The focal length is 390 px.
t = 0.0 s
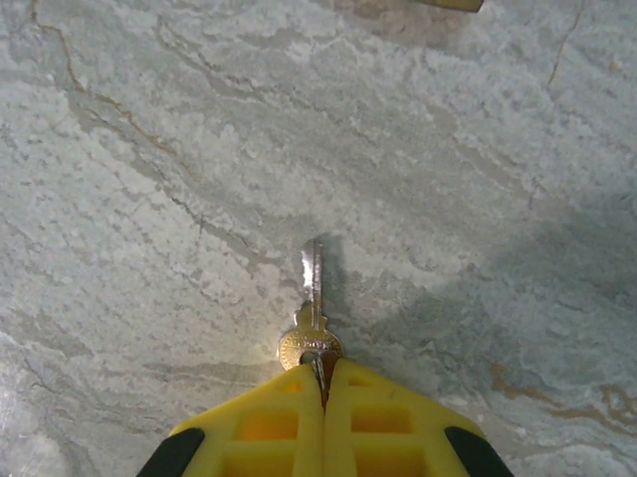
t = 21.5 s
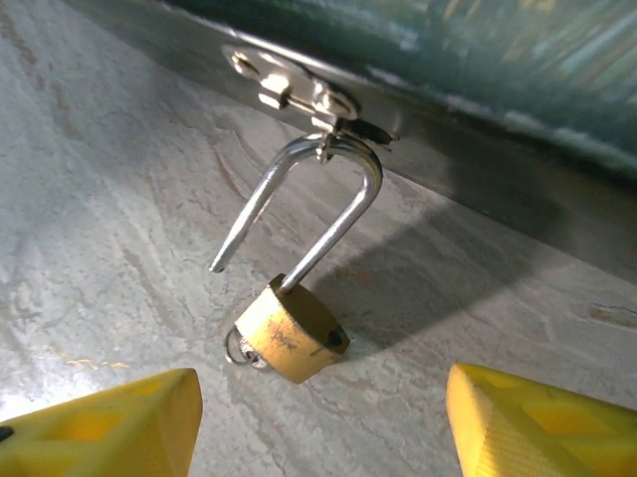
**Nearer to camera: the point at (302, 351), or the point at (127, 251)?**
The point at (302, 351).

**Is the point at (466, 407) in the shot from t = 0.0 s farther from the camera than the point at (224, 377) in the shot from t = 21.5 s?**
No.

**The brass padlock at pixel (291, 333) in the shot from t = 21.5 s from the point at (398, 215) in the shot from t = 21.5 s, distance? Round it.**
About 0.05 m.

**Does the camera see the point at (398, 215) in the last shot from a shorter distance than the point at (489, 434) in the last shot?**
No.

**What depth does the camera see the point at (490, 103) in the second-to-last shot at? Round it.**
About 0.08 m.

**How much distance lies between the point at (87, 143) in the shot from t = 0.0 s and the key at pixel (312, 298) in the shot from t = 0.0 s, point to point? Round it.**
About 0.06 m.

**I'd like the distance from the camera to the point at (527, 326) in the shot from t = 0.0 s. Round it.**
About 0.09 m.

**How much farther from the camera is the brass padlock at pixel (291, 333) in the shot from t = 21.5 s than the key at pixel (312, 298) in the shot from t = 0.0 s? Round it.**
0.02 m.

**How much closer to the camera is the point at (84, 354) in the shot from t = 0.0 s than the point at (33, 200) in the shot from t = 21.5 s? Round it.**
0.09 m.

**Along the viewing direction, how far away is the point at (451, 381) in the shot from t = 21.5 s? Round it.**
About 0.09 m.

